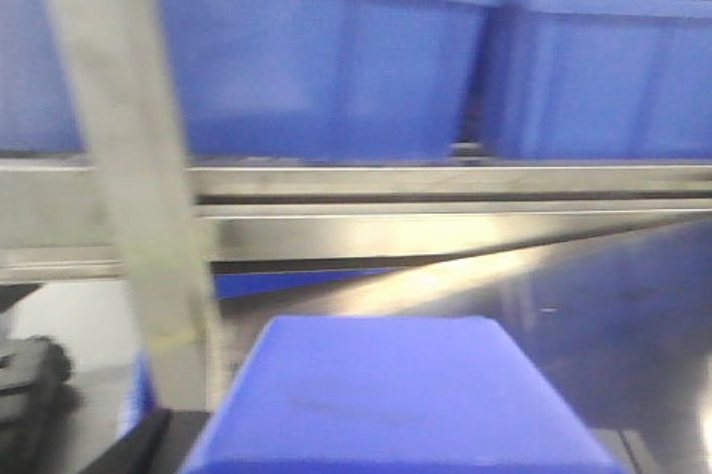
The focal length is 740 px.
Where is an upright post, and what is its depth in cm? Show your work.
Pixel: (140, 211)
Opposite edges: (103, 201), (189, 183)
Size in the image = √((189 - 103)² + (201 - 183)²) = 88 px
Real size ≈ 6.3 cm
Depth = focal length · real size / size in the image = 740 · 6.3 / 88 = 53.0 cm
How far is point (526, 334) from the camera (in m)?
0.540
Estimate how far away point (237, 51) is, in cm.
64.3
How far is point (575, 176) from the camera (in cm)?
70.1
